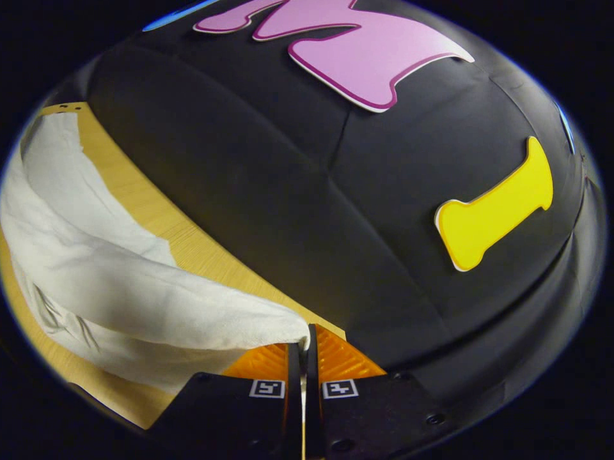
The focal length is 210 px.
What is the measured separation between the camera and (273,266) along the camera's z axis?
0.365 metres

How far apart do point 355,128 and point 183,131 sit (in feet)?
0.847

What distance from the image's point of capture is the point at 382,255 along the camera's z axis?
318 mm

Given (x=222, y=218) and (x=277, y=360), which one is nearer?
(x=277, y=360)

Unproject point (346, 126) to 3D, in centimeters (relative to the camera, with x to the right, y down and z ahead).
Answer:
(5.1, -14.8, 22.4)

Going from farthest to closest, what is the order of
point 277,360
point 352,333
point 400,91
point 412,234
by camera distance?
point 352,333 → point 412,234 → point 400,91 → point 277,360

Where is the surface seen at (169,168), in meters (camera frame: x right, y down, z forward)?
(-0.240, -0.124, 0.287)

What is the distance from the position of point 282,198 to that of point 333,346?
237mm

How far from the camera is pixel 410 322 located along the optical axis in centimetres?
39.6

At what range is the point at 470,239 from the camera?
0.845ft

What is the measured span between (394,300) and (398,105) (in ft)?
1.284

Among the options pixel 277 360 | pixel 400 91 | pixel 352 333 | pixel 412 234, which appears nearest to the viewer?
pixel 277 360

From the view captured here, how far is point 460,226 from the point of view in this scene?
25.6 cm

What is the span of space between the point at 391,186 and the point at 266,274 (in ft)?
0.924

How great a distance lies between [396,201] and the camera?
0.877 ft

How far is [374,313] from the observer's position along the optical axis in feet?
1.314

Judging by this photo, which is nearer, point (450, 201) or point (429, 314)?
point (450, 201)

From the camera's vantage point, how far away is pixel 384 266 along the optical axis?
32.9 centimetres

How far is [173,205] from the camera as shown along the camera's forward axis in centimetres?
32.7

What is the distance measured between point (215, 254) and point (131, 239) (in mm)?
157

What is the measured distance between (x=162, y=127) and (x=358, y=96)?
314mm

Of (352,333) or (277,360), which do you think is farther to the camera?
(352,333)

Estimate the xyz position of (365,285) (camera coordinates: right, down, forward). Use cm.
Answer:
(11.0, 11.6, 35.9)
